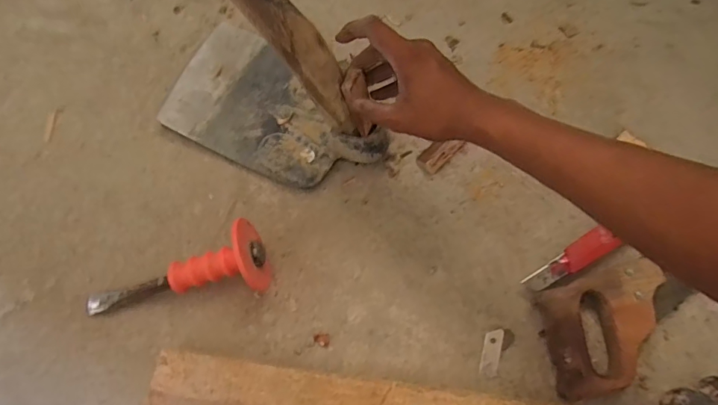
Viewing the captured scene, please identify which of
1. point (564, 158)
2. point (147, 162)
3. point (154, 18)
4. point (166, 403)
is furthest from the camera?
point (154, 18)

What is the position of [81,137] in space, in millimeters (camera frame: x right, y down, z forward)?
(-344, -81, 562)

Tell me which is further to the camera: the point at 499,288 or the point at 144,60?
the point at 144,60

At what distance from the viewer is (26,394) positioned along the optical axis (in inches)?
18.18

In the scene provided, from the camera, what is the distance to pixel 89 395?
0.458m

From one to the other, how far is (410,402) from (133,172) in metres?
0.410

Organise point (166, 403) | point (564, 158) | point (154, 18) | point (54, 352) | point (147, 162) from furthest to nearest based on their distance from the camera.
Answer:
point (154, 18), point (147, 162), point (54, 352), point (166, 403), point (564, 158)

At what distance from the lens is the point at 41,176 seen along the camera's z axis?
54.5 centimetres

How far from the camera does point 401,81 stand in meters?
0.396

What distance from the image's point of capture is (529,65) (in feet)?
1.937

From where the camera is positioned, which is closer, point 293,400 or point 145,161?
point 293,400

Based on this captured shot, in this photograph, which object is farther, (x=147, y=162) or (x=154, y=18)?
(x=154, y=18)

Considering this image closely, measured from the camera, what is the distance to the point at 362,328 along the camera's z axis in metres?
0.485

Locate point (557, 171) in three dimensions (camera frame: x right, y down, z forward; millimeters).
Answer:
(148, -23, 338)

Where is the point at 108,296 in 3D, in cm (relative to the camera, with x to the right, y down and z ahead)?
(-26.5, 9.9, 48.0)

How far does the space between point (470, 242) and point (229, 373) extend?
292mm

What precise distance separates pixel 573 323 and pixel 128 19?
2.225 ft

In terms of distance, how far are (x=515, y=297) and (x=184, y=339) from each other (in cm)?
36.1

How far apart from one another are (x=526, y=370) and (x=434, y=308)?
0.363ft

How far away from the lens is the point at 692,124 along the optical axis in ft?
1.842

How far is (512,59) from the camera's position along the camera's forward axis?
0.594m

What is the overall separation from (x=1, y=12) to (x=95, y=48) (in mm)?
156

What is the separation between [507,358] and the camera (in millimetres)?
475
